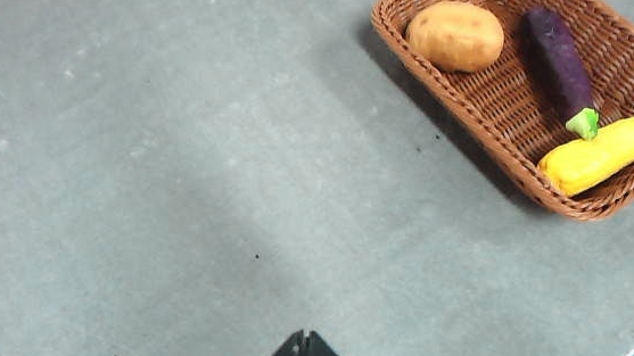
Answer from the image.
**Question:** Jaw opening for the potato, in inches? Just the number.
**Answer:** 2.6

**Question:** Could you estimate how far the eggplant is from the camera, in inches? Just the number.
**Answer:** 19.2

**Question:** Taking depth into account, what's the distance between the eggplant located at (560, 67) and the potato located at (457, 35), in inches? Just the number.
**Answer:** 4.0

